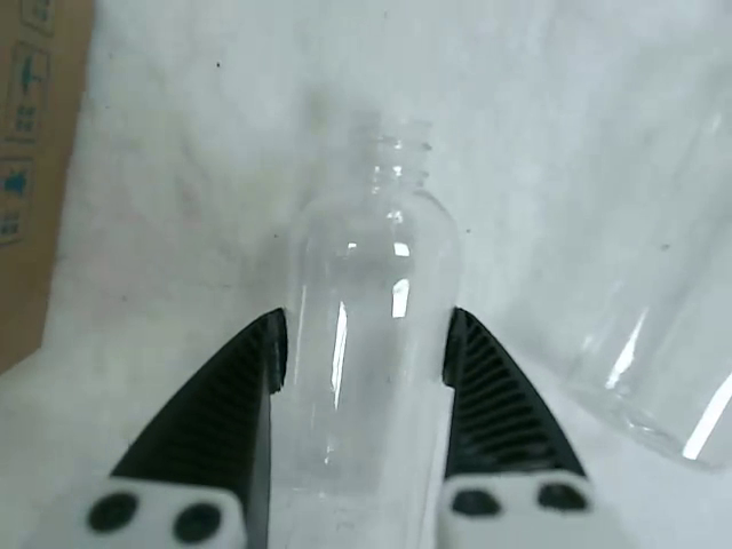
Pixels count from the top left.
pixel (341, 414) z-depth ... 0.146 m
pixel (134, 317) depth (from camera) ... 0.136 m
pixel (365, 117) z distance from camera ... 0.128 m
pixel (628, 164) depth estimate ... 0.133 m
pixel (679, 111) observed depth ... 0.131 m
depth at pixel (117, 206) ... 0.129 m
